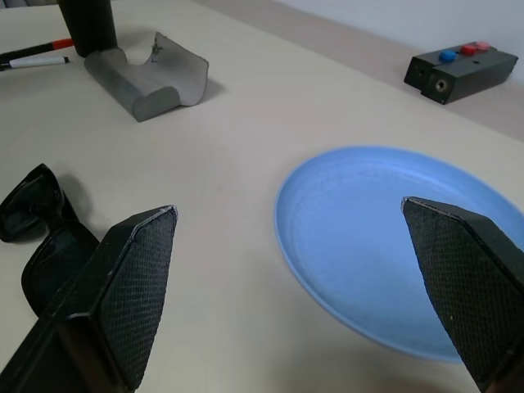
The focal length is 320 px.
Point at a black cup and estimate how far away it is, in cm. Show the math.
Location: (89, 24)
Edges: (68, 29), (113, 22)
Size in the image = √((113 - 68)² + (29 - 22)²) = 46 px
Actual size ≈ 6.1 cm
Distance from the camera = focal length × actual size / size in the image = 320 × 6.1 / 46 = 42.4 cm
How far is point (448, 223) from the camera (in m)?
0.079
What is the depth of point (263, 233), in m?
0.249
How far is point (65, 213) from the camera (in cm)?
23.2
